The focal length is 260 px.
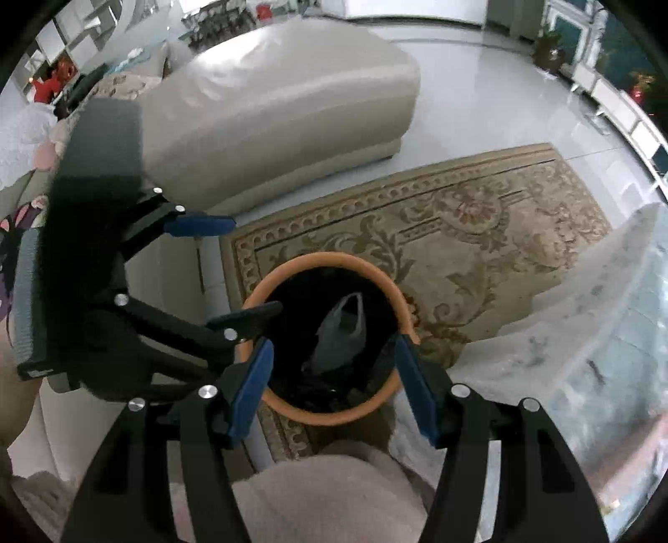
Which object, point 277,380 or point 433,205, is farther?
point 433,205

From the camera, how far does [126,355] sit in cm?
8.1

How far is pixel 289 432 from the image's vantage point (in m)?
0.531

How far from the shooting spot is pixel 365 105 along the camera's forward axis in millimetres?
517

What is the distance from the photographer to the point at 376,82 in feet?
1.506

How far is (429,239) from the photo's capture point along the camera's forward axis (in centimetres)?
67.6

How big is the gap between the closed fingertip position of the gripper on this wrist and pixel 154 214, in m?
0.146

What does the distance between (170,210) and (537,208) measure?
39.79 inches

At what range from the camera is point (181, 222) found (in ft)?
0.499

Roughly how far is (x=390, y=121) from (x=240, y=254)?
578mm

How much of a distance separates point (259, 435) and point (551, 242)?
1.055 meters

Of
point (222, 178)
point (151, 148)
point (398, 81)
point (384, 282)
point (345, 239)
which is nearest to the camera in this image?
point (384, 282)

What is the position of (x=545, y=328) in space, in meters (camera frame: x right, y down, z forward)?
(0.258, 0.062, 0.229)

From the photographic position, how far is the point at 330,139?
1.951 ft

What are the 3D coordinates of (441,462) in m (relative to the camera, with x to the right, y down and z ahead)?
(0.077, 0.134, 0.138)

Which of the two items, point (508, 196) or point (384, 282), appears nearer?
point (384, 282)

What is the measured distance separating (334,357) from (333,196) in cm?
49.4

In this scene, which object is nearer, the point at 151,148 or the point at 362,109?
the point at 151,148

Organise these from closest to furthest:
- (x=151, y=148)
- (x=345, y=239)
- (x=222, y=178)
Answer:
(x=151, y=148), (x=222, y=178), (x=345, y=239)

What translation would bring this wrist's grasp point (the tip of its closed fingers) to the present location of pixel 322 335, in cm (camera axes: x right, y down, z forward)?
(-2.6, 7.6, 36.2)

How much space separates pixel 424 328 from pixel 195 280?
63.0cm

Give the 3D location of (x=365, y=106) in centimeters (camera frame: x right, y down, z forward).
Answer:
(7.4, -41.4, 51.9)

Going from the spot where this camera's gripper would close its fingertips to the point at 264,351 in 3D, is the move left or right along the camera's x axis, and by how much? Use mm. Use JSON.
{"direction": "left", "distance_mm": 33}

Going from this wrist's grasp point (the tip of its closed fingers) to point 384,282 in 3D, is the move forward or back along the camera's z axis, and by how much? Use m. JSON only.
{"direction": "forward", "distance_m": 0.245}

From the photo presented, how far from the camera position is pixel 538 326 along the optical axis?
251mm

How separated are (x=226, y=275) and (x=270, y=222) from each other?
20.8 cm

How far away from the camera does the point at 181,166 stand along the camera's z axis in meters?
0.476
